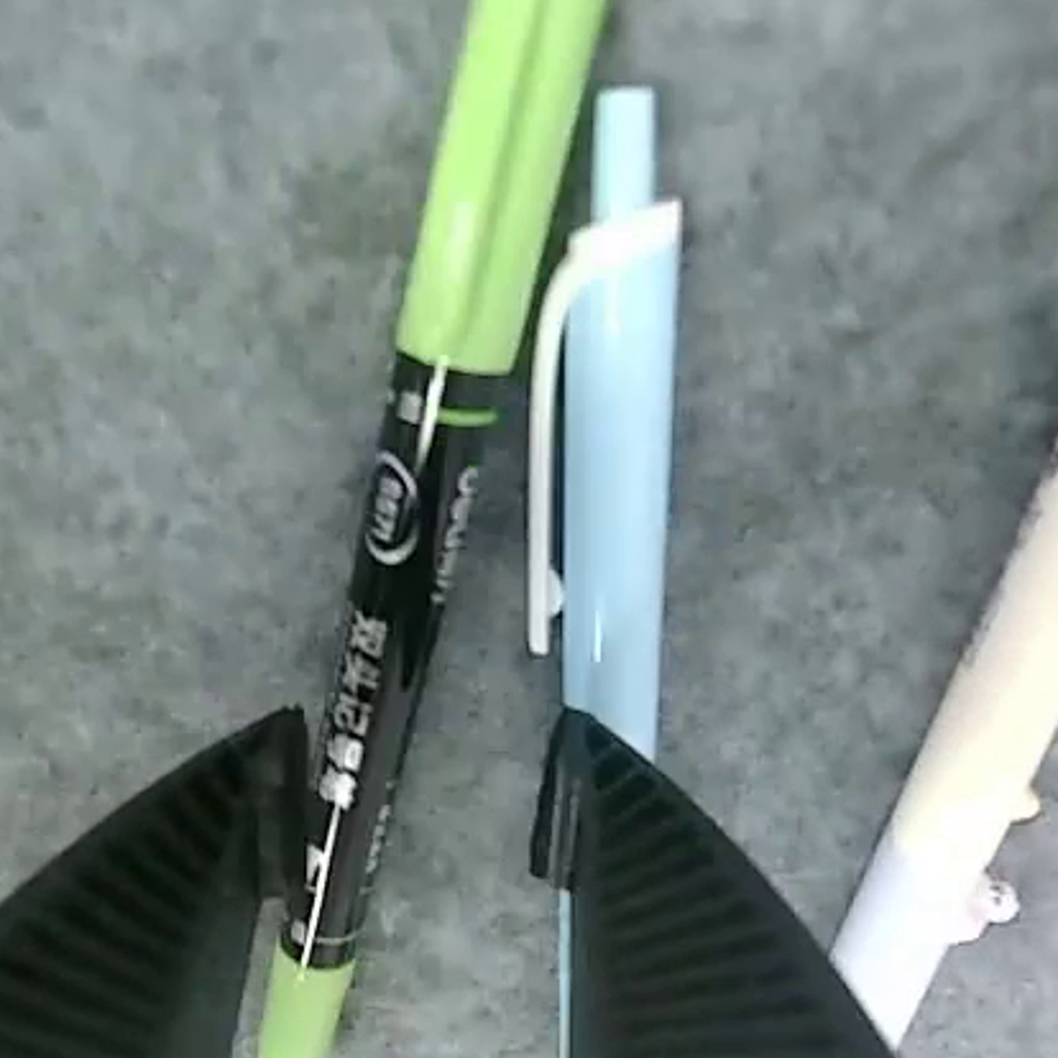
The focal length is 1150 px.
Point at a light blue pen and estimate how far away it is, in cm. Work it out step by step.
Pixel: (617, 282)
Endpoints: (589, 711), (615, 91)
Span in pixels = sqrt((615 - 589)^2 + (711 - 91)^2) = 621 px
Physical span: about 6.8 cm
Depth = focal length * physical span / span in pixels = 1150 * 6.8 / 621 = 12.6 cm
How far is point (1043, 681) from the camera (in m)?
0.137
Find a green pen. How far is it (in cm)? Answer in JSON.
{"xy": [535, 6], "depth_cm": 10.5}
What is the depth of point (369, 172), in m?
0.117
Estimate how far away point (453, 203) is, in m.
0.111
